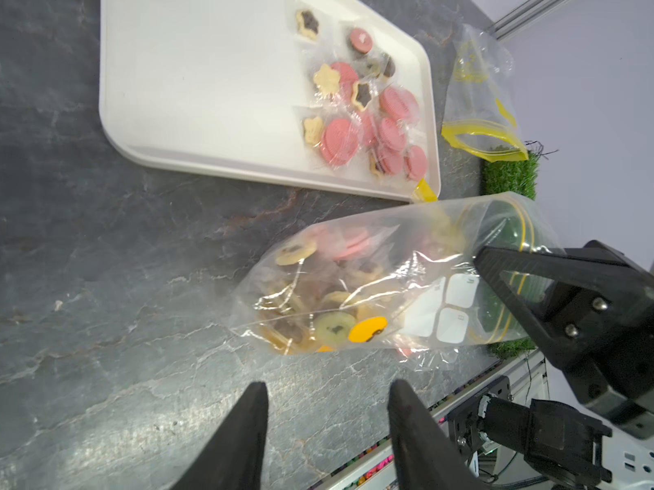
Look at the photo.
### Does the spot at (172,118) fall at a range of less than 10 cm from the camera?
no

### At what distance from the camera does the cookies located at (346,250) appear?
Maybe 17.3 cm.

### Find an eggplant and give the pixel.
I'd need a view that shows the eggplant, and this one doesn't.

